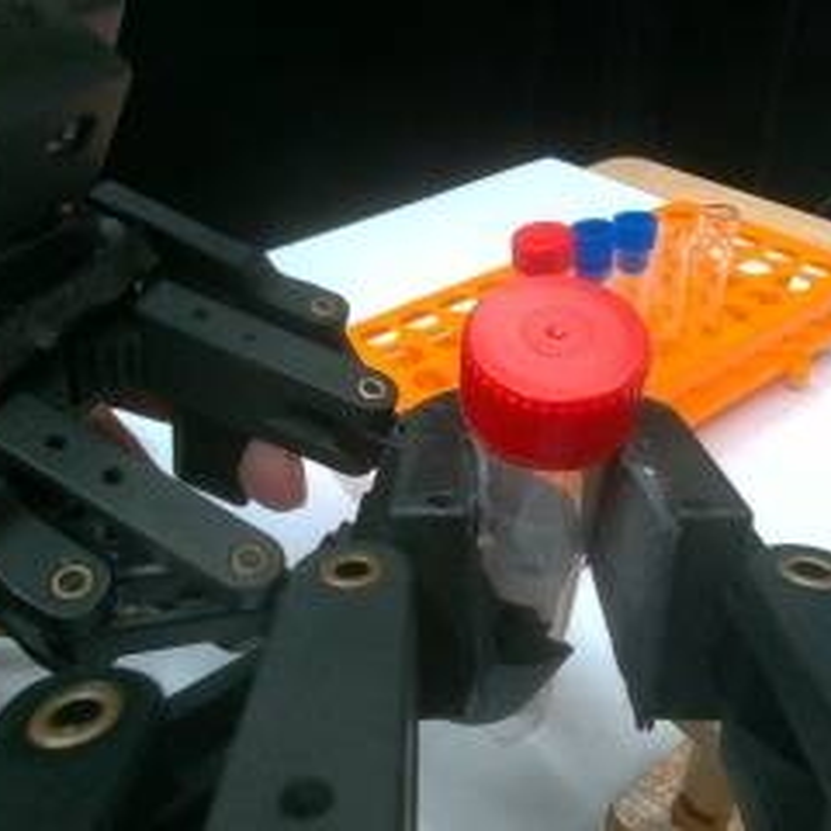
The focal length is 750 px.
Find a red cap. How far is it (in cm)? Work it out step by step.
Location: (552, 372)
Endpoints: (555, 278), (555, 469)
Size in pixels = 469 - 278 = 191 px
Real size ≈ 1.8 cm
Distance = focal length × real size / size in pixels = 750 × 1.8 / 191 = 7.1 cm
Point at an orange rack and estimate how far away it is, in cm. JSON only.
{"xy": [777, 323], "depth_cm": 33.8}
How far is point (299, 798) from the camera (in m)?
0.05
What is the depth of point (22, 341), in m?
0.11
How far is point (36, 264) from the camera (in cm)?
12.0
